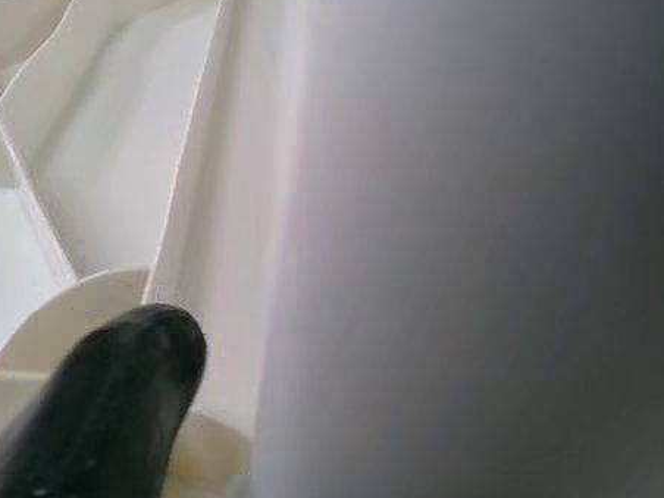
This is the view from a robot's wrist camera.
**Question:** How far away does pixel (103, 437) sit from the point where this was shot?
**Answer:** Pixel (103, 437) sits about 5.1 cm away.

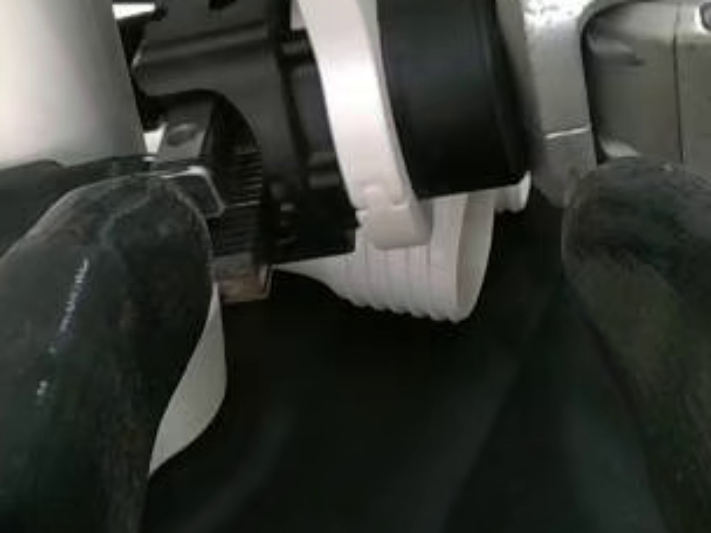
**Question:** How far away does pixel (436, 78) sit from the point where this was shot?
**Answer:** Pixel (436, 78) sits about 15.6 cm away.

